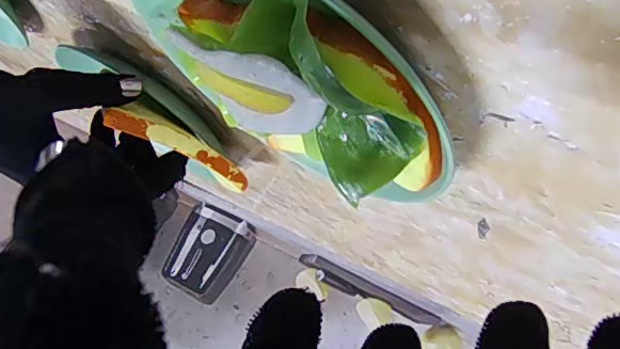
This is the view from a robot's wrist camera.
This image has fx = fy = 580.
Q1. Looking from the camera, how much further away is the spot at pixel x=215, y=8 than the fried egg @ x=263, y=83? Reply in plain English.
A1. Roughly 3.9 centimeters farther from the camera.

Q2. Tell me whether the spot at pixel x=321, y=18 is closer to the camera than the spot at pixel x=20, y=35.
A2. Yes

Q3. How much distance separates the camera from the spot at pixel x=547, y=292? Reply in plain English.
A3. Roughly 37.7 centimeters from the viewpoint.

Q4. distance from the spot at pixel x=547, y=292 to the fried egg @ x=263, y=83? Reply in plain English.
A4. About 25.1 centimeters, straight-line.

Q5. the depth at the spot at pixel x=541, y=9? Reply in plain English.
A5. About 18.4 centimeters from the camera.

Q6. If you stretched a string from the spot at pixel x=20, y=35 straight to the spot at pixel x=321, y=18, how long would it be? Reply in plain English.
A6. Just about 36.6 centimeters.

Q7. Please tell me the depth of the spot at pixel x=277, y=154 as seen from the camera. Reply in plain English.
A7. Around 43.9 centimeters.

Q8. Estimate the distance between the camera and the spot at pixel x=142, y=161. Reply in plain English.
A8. Looks like 44.0 centimeters.

